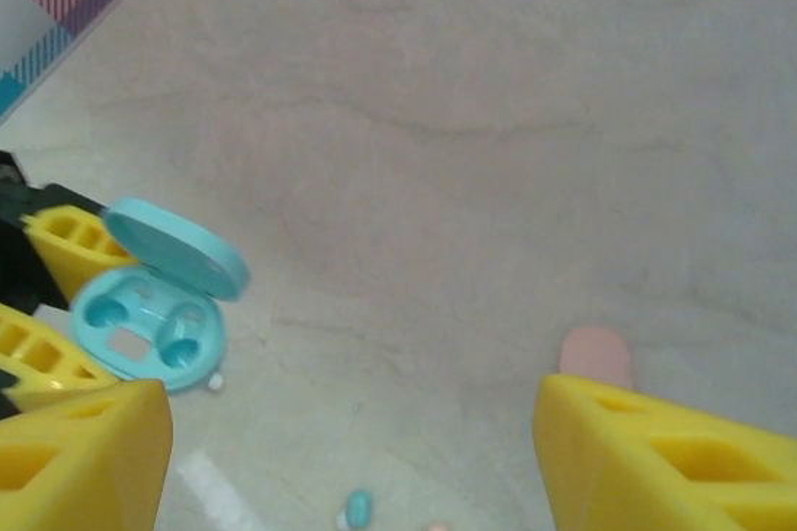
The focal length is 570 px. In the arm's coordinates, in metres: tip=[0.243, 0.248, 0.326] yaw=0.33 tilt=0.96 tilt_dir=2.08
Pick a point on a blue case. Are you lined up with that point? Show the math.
Blue case: pixel (151, 336)
Spot straight below the gripper: (473, 467)
Gap right in the picture ≈ -0.093 m
Gap up in the picture ≈ 0.037 m
Picture right, in the arm's axes = (cos(yaw), sin(yaw)) = (cos(0.33), sin(0.33)) = (0.946, 0.324)
Picture up, in the arm's axes = (-sin(yaw), cos(yaw)) = (-0.324, 0.946)
Move = gap right × picture right + gap up × picture up = -0.093 × (0.946, 0.324) + 0.037 × (-0.324, 0.946) = (-0.100, 0.005) m
Target = tip + move = (0.243, 0.248) + (-0.100, 0.005) = (0.143, 0.253) m
Distance to move = √((-0.100)² + 0.005²) = 0.100 m
Lined up (within 0.02 m)? 0.100 ≥ 0.02, so no
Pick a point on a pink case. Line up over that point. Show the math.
Pink case: pixel (595, 352)
Spot straight below the gripper: (473, 467)
Gap right in the picture ≈ 0.082 m
Gap up in the picture ≈ 0.061 m
Picture right, in the arm's axes = (cos(yaw), sin(yaw)) = (cos(0.33), sin(0.33)) = (0.946, 0.324)
Picture up, in the arm's axes = (-sin(yaw), cos(yaw)) = (-0.324, 0.946)
Move = gap right × picture right + gap up × picture up = 0.082 × (0.946, 0.324) + 0.061 × (-0.324, 0.946) = (0.058, 0.084) m
Target = tip + move = (0.243, 0.248) + (0.058, 0.084) = (0.301, 0.332) m
Distance to move = √(0.058² + 0.084²) = 0.102 m
Lined up before moving (within 0.02 m)? 0.102 ≥ 0.02, so no
